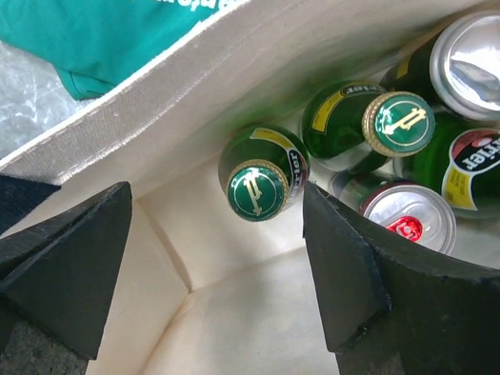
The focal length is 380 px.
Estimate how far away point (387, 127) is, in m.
0.16
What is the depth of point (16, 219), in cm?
13.0
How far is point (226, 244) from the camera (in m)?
0.36
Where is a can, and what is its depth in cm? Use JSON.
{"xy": [467, 70], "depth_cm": 18.9}
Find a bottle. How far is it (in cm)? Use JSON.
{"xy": [264, 165], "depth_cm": 16.9}
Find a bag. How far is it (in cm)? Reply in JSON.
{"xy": [215, 294], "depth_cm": 32.6}
